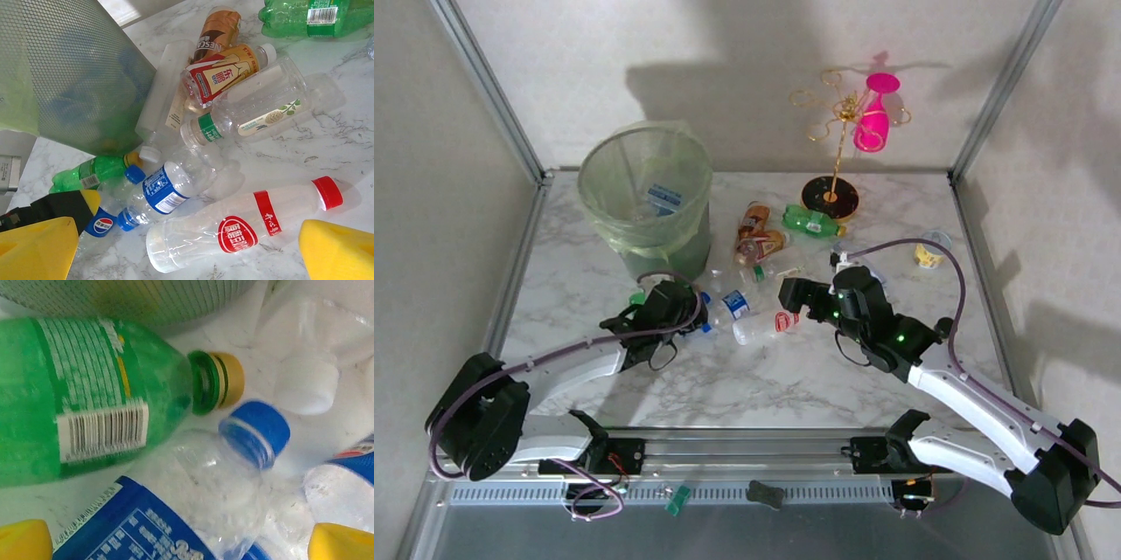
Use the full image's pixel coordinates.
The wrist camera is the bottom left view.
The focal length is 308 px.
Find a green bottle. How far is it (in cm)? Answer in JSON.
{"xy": [20, 404], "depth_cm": 8.8}
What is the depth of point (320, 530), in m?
0.088
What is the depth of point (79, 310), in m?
0.128
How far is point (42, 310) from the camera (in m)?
0.135
